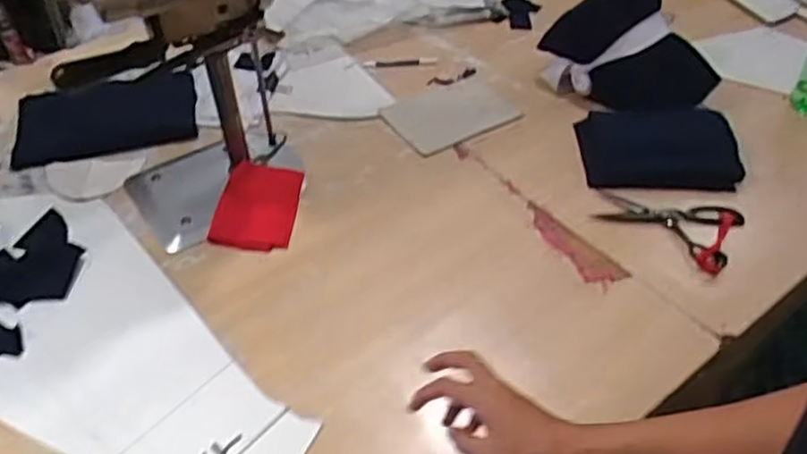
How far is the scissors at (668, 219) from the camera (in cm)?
109.4
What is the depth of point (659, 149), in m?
1.186
